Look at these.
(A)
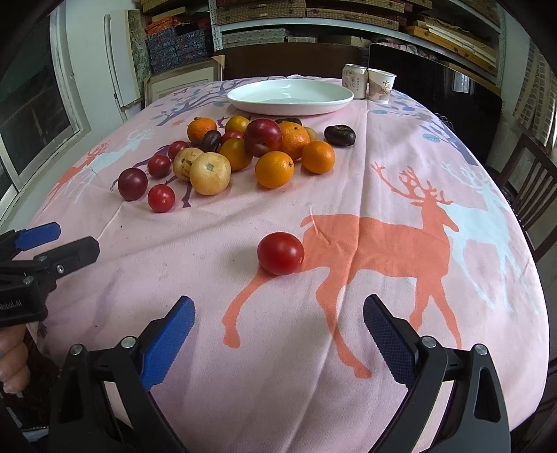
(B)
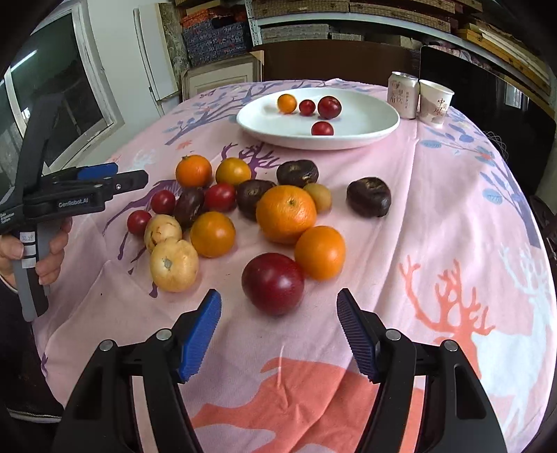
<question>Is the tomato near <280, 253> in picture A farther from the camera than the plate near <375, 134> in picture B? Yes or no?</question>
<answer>No</answer>
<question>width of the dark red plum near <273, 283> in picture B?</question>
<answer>Roughly 4.1 centimetres</answer>
